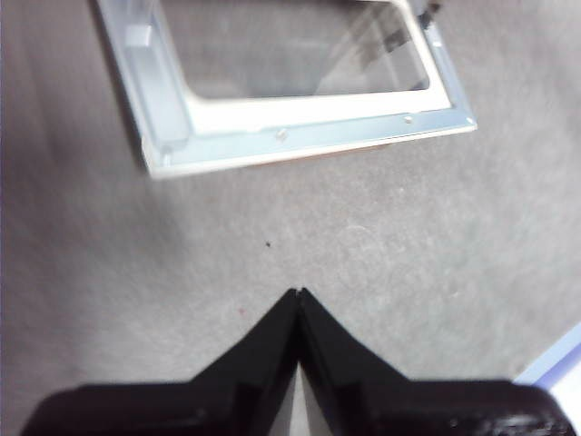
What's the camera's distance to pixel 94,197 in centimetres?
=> 24.3 centimetres
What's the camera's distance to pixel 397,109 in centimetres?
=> 32.9 centimetres
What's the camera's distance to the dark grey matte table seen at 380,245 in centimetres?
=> 33.8 centimetres
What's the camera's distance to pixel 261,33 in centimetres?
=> 33.6 centimetres
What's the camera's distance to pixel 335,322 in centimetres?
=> 10.6 centimetres
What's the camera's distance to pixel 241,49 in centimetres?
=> 32.2 centimetres
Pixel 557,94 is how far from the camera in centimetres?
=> 55.7 centimetres
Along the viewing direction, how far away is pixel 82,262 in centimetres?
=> 23.1 centimetres
